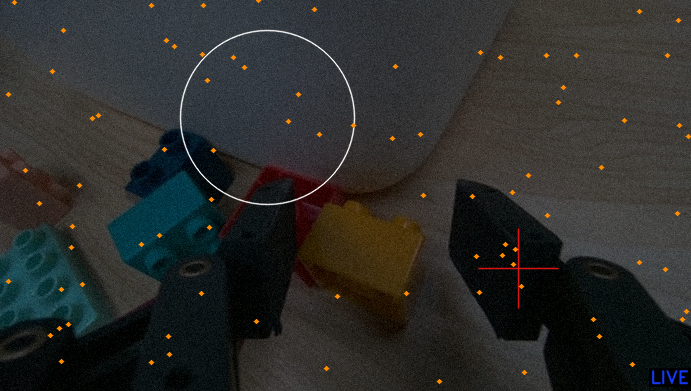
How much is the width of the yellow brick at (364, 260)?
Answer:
Approximately 30 millimetres
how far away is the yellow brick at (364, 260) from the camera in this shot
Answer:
Approximately 95 millimetres
